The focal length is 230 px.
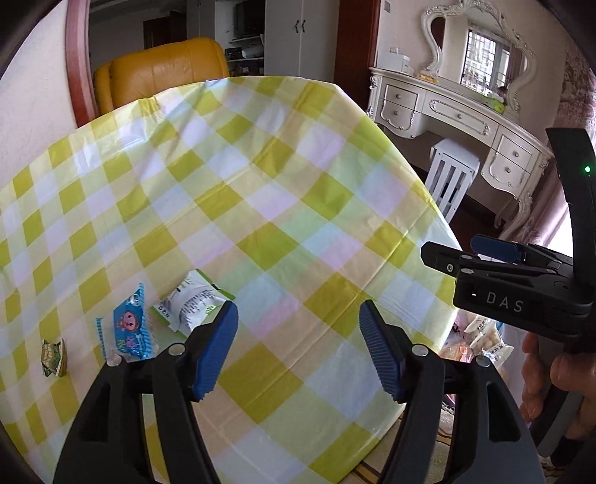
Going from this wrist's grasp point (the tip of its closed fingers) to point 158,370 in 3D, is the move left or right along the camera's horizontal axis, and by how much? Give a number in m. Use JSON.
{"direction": "left", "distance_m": 0.048}

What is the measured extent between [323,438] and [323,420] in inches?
0.67

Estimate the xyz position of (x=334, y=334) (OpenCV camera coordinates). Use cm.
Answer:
(3.3, 8.3, 20.5)

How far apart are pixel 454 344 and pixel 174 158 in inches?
22.67

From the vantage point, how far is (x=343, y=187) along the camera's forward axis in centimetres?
31.4

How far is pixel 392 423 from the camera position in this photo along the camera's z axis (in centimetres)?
14.7

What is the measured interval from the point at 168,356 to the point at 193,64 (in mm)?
1442

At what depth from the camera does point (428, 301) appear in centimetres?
23.0

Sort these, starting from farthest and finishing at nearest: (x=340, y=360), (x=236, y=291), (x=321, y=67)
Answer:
1. (x=321, y=67)
2. (x=236, y=291)
3. (x=340, y=360)

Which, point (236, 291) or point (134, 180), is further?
point (134, 180)

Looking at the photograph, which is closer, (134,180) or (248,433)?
(248,433)

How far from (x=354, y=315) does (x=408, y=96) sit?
51.96 inches

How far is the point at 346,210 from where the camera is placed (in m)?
0.31

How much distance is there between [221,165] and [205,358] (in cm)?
33.8

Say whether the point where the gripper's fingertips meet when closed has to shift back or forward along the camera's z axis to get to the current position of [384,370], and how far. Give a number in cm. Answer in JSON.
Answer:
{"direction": "back", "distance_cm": 5.4}

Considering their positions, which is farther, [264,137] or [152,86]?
[152,86]

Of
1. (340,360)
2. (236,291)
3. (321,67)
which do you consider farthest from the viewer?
(321,67)

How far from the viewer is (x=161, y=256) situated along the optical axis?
256 mm

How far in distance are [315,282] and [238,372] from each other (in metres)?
0.12

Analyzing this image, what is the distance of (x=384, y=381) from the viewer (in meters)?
0.07

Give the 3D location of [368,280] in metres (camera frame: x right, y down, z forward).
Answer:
(0.078, 0.037, 0.248)

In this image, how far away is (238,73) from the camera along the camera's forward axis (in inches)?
80.37

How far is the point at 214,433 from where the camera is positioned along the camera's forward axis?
13.5cm

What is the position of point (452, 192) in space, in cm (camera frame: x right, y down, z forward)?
(78.9, -28.6, 97.0)

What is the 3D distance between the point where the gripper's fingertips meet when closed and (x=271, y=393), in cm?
9.9

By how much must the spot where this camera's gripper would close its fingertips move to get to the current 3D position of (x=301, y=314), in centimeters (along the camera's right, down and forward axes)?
(0.3, 3.0, 8.9)

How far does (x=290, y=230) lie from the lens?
29.1 cm
